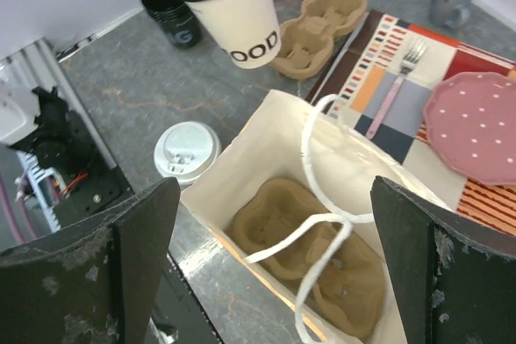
Question: In this picture, the cream-white cup seen at (242,17) is left of the gripper or right? Reply in plain English.
Answer: I'm going with left.

Question: how far ahead along the gripper direction is the cream-white cup seen at (242,17)
[centimeters] A rough figure will do. Reply in plain English.
Answer: Looks like 21 centimeters.

